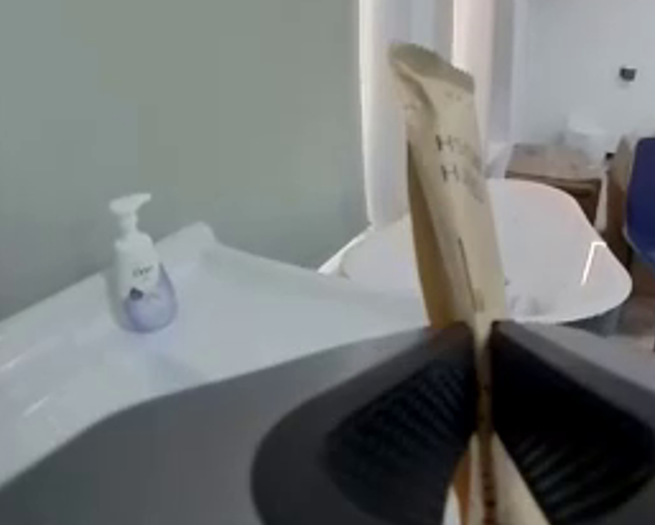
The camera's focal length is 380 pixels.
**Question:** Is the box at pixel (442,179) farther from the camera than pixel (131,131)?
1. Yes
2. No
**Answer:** 2. No

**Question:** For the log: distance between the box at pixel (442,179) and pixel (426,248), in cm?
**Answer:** 2.2 centimetres

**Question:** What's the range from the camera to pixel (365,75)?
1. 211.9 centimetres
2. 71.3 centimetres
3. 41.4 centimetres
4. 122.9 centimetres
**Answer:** 4. 122.9 centimetres

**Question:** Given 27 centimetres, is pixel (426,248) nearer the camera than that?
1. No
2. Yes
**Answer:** 2. Yes

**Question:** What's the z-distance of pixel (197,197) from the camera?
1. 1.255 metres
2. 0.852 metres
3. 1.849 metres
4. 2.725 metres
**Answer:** 2. 0.852 metres

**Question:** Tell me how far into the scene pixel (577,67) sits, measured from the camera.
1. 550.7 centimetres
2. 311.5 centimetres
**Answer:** 2. 311.5 centimetres

